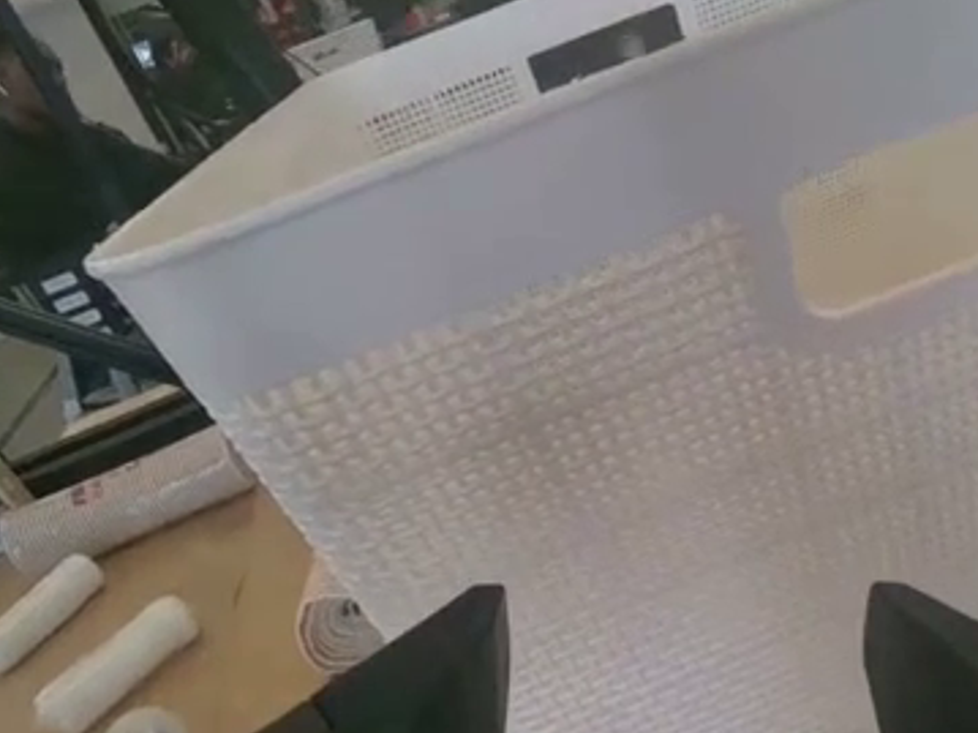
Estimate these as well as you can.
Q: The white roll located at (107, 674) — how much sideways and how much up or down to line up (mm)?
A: That's 257 millimetres left and 178 millimetres down.
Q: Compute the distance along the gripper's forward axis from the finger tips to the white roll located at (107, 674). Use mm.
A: The white roll located at (107, 674) is 265 millimetres ahead.
